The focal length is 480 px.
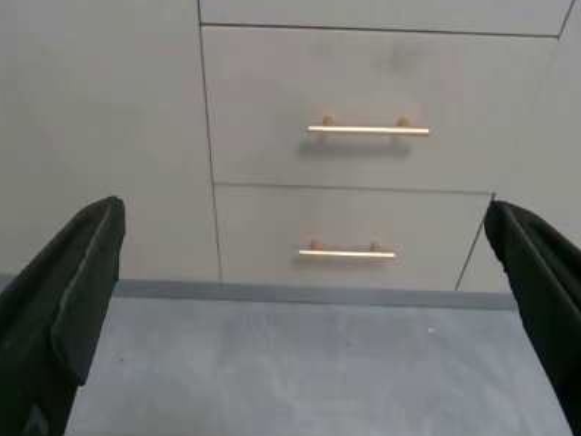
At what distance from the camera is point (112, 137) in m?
0.630

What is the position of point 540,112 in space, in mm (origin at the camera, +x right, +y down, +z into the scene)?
(305, -129, 600)

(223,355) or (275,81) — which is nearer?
(275,81)

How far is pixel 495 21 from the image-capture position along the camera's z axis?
1.734 ft

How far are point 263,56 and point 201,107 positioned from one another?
0.104 meters

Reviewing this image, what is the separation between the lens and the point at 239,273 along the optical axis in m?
0.798

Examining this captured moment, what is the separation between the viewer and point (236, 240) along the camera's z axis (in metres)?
0.746

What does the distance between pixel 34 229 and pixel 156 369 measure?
11.89 inches

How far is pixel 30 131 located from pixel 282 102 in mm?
338

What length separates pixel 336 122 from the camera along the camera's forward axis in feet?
1.998

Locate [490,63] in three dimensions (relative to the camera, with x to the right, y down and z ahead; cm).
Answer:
(22.8, -17.6, 55.9)

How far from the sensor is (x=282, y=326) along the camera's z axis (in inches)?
34.37

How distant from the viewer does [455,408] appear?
0.770 m

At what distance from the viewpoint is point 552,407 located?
0.782 m

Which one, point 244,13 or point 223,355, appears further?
point 223,355

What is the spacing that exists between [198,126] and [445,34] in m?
0.311

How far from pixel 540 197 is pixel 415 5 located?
1.116 ft

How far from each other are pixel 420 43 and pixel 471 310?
1.857 ft

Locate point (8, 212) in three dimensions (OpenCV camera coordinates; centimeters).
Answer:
(-43.5, -0.9, 72.3)

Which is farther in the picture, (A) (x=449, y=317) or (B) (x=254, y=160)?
(A) (x=449, y=317)

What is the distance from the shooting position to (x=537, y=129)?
24.24 inches
